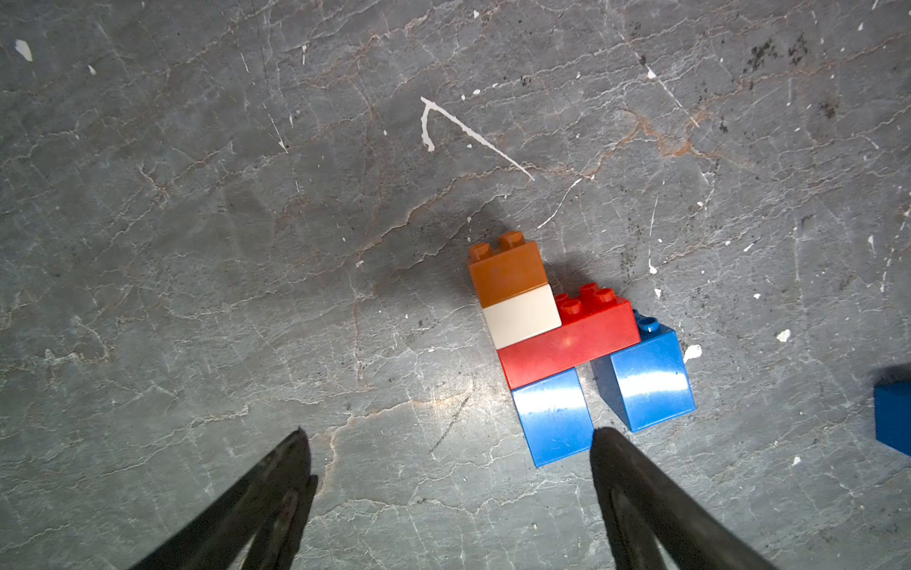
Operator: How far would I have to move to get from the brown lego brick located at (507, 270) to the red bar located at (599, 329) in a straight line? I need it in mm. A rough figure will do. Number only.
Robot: 48
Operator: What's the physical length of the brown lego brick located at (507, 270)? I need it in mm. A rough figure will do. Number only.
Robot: 31
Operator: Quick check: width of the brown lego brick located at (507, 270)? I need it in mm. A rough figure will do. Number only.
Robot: 21
